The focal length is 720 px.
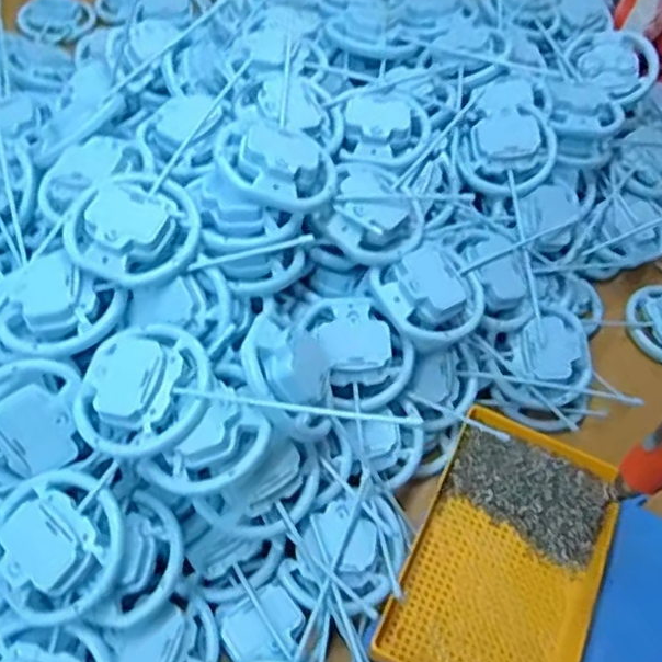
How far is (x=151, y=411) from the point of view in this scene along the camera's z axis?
0.493 meters

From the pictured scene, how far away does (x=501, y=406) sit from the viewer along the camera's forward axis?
0.717 m

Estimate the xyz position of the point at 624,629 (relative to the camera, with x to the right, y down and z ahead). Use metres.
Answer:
(0.245, 0.251, 0.602)

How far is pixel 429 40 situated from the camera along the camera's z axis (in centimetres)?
81.9

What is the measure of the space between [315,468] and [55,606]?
0.711ft

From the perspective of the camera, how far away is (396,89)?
2.423 ft

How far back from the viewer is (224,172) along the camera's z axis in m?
0.586

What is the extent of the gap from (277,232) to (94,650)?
34.3cm

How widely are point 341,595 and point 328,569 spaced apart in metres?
0.022

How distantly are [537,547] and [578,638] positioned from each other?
78mm

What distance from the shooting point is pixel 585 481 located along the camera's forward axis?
65.5cm

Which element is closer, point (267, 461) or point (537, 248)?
point (267, 461)

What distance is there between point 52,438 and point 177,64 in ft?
1.310

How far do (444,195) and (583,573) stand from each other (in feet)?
1.221

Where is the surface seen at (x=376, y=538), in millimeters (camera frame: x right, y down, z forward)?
(36, 167, 570)

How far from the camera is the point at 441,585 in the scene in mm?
599

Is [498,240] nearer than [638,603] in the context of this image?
No

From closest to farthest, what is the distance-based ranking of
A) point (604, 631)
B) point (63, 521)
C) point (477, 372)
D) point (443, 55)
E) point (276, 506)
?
point (63, 521) → point (276, 506) → point (604, 631) → point (477, 372) → point (443, 55)

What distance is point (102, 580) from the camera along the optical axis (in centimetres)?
48.1

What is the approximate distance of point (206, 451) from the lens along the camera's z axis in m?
0.495

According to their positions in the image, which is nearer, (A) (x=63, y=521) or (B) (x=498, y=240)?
(A) (x=63, y=521)

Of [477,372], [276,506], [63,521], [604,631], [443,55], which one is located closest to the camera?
[63,521]

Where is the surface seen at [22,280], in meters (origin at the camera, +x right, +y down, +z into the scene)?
(-0.239, -0.039, 0.546)
